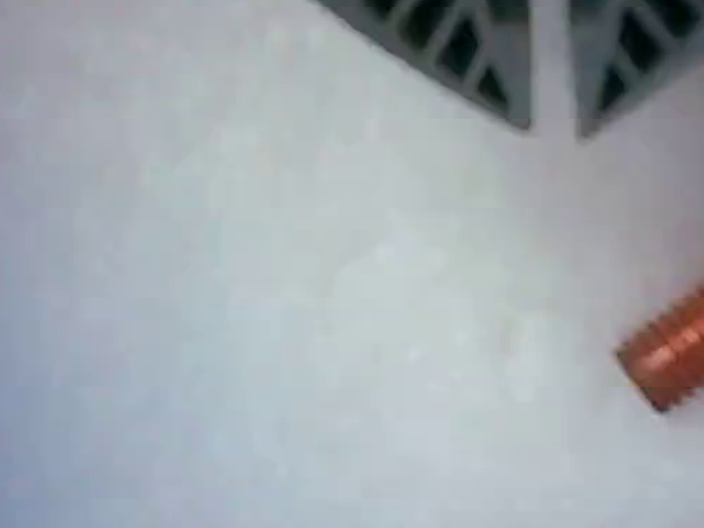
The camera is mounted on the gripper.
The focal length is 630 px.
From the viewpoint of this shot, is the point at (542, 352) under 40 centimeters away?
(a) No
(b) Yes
(b) Yes
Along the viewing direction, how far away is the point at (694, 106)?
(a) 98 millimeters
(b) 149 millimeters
(b) 149 millimeters
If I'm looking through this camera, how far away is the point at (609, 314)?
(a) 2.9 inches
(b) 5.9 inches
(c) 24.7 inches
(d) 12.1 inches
(b) 5.9 inches
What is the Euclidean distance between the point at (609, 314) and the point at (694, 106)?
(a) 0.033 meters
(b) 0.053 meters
(b) 0.053 meters
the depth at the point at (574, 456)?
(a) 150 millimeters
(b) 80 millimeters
(a) 150 millimeters
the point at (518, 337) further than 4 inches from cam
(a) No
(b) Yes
(b) Yes
